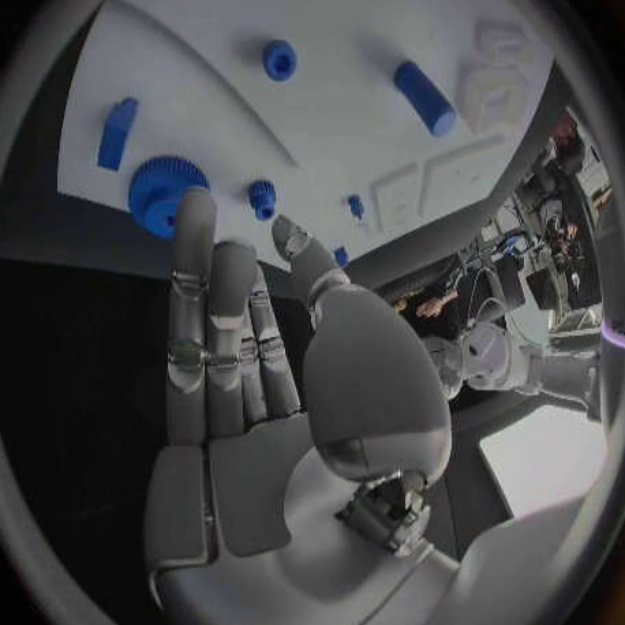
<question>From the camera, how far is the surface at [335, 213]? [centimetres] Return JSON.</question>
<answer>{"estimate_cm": 20}</answer>
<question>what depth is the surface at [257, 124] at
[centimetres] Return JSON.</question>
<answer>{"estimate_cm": 8}</answer>
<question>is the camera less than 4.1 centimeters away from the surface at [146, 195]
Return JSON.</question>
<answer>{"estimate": false}</answer>
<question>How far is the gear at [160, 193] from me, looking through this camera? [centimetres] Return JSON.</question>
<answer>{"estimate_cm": 8}</answer>
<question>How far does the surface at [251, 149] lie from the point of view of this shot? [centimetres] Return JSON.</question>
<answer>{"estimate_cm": 10}</answer>
